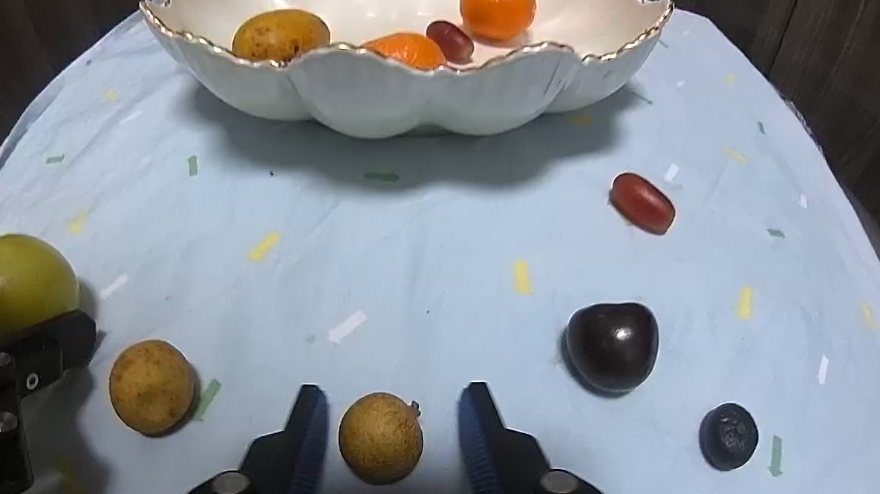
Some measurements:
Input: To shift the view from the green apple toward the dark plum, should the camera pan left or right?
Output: Right
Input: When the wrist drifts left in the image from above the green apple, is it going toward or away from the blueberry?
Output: Away from
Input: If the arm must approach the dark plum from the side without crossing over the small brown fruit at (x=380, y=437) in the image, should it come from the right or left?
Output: Right
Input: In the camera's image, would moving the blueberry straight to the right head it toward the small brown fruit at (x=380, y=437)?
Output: No
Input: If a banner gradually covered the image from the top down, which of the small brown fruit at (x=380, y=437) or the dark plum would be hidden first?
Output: The dark plum
